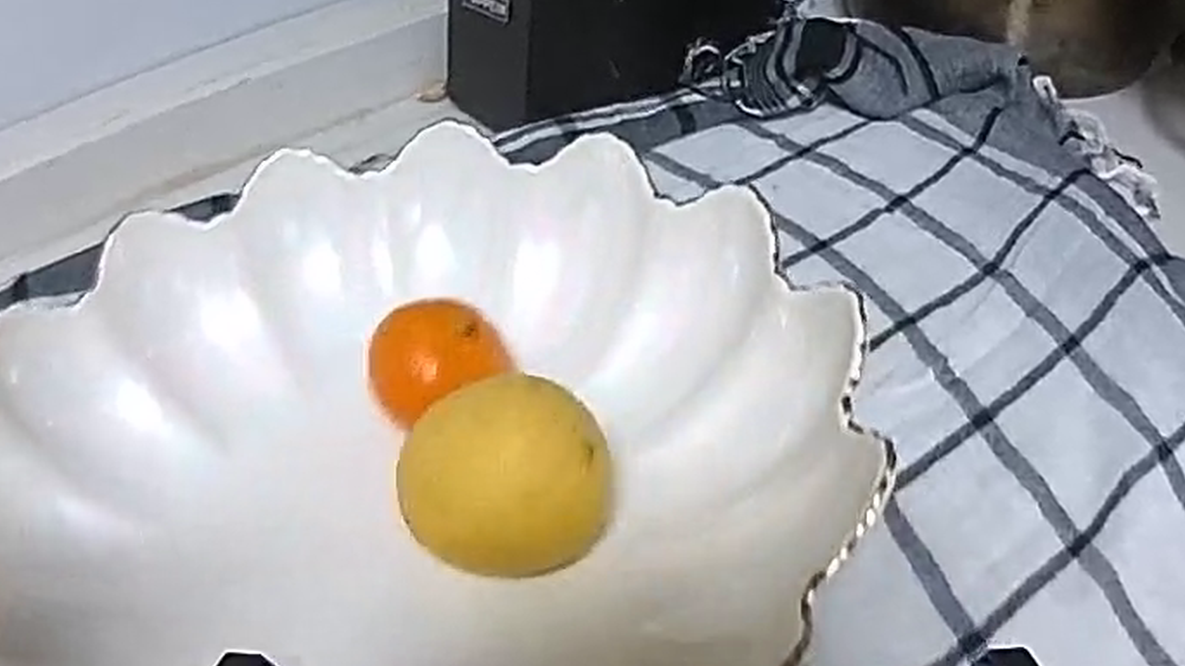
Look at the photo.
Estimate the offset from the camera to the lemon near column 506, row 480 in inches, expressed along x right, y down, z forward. (-1.2, 1.1, 11.2)
